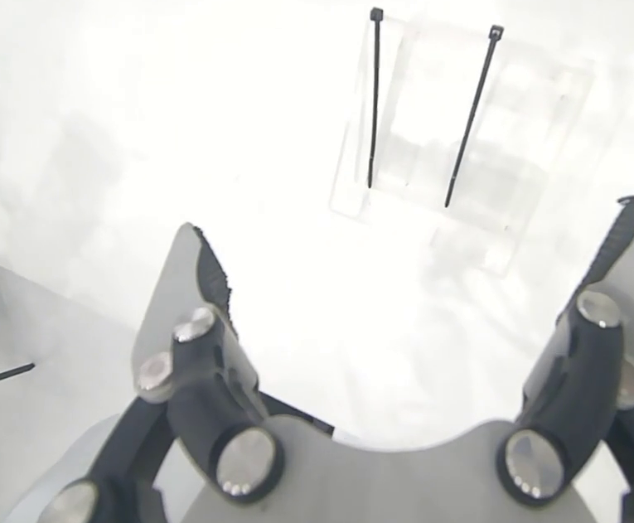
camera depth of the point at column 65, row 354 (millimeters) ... 2131
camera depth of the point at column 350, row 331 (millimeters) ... 268
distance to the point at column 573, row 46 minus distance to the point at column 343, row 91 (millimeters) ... -63
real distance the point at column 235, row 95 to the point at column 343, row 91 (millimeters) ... 73
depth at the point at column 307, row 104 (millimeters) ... 213
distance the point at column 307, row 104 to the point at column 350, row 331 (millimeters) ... 152
